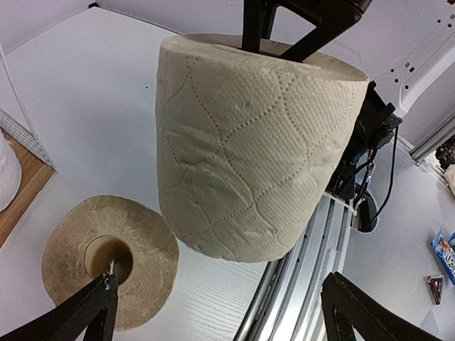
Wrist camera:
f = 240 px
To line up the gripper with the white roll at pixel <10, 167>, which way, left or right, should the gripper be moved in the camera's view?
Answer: Left
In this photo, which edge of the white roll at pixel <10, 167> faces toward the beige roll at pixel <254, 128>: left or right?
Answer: Right
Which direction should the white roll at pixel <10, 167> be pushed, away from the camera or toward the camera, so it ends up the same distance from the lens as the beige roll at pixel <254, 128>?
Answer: Toward the camera
